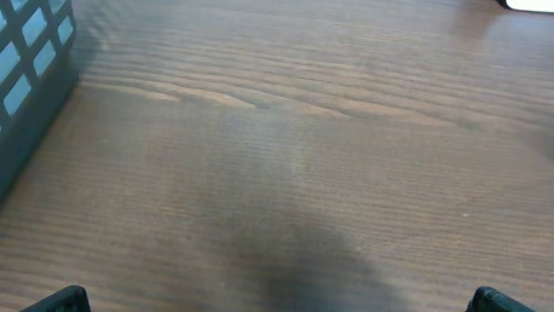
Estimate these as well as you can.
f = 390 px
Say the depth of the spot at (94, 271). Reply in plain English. The spot at (94, 271) has a depth from the camera of 21.4 cm.
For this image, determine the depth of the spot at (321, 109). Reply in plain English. The spot at (321, 109) is at a depth of 31.3 cm.
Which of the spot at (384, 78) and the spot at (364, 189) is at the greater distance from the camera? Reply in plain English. Seen from the camera, of the spot at (384, 78) and the spot at (364, 189) the further one is the spot at (384, 78).
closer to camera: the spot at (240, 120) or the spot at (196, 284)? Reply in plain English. Of the spot at (196, 284) and the spot at (240, 120), the one nearer the lens is the spot at (196, 284).
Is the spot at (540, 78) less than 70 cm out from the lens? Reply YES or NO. YES.
